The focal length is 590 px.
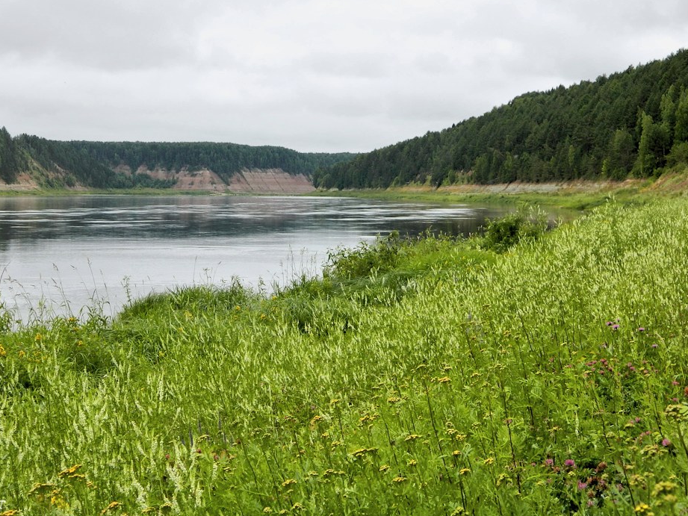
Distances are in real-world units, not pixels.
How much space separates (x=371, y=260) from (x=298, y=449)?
14.1m

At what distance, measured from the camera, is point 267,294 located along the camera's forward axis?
1782cm

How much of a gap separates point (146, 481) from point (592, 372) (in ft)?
12.3

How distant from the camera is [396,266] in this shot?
17.7 metres

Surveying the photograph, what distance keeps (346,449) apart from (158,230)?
149 feet

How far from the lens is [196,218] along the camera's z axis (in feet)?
218

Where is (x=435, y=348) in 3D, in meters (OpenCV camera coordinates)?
(1.04, 1.03, 6.75)

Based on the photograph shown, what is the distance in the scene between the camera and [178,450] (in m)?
3.77

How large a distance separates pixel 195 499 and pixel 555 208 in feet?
252

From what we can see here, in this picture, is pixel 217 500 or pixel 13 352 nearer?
pixel 217 500

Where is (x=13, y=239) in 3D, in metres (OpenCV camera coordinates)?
(-20.35, -1.14, 36.05)

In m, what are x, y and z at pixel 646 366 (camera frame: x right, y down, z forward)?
(2.63, 0.94, 5.15)

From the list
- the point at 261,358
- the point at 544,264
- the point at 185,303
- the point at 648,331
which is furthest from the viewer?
the point at 185,303

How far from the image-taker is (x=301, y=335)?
9.41 meters

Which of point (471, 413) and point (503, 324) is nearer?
point (471, 413)

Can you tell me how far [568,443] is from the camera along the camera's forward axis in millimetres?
4086

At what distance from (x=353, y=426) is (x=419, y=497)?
170 cm

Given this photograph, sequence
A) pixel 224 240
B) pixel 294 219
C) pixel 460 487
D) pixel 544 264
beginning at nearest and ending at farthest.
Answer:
pixel 460 487 < pixel 544 264 < pixel 224 240 < pixel 294 219

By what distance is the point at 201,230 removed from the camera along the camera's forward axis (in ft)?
158

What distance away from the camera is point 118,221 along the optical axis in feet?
193

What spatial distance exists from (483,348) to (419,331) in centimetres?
122

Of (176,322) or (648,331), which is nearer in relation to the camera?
(648,331)

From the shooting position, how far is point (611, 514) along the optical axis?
2.87 m
